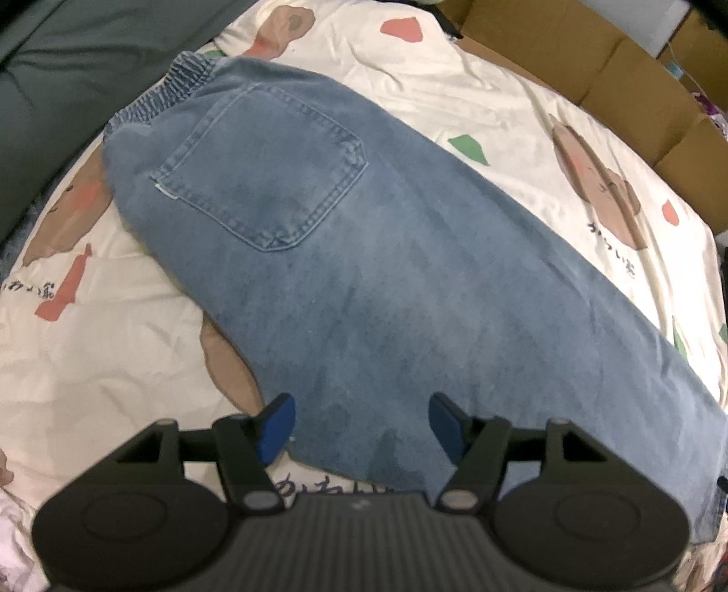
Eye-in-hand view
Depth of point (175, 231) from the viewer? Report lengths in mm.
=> Approximately 222 mm.
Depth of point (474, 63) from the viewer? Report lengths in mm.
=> Approximately 373 mm.
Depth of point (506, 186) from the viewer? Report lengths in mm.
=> Approximately 296 mm.
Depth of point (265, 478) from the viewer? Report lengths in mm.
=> Approximately 63 mm.
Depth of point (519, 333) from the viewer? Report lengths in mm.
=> Approximately 238 mm.
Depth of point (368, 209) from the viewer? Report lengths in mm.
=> Approximately 252 mm.
